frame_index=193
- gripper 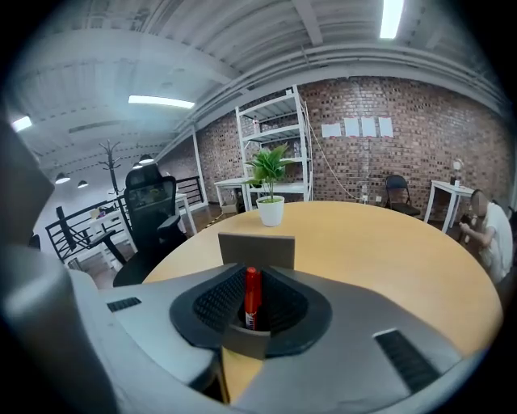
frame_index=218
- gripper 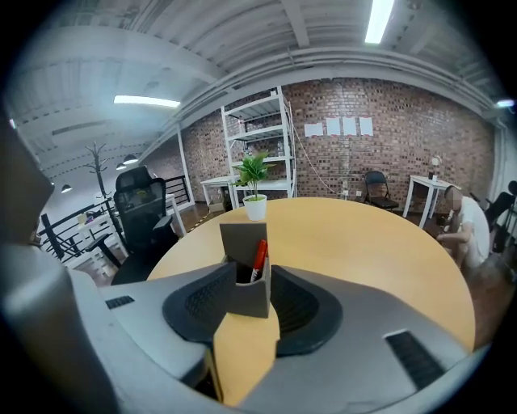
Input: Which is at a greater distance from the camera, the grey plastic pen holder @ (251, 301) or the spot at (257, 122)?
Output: the spot at (257, 122)
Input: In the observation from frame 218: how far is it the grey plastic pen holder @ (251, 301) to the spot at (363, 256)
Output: ~0.30 metres
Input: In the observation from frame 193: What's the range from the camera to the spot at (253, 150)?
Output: ~2.39 metres
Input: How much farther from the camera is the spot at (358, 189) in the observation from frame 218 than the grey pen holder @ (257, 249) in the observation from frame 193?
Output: 1.58 metres
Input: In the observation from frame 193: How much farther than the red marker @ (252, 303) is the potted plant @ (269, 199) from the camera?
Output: ~0.38 metres
